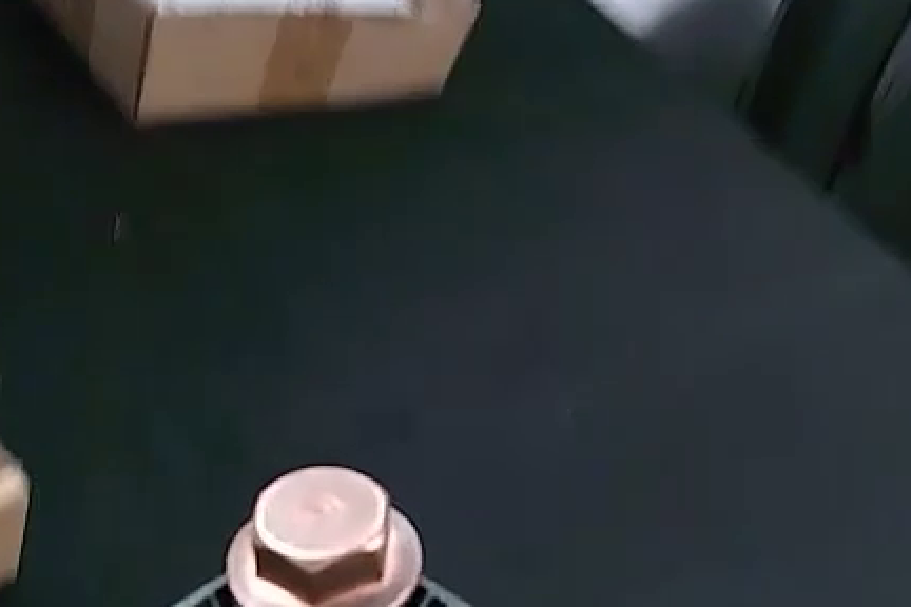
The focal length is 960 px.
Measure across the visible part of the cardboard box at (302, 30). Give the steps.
True span ~ 20.0 cm
Opposite edges: (62, 30), (469, 30)
Apparent span = 469 - 62 = 407 px
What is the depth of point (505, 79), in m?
0.548
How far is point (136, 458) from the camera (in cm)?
29.1
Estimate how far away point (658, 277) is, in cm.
47.6
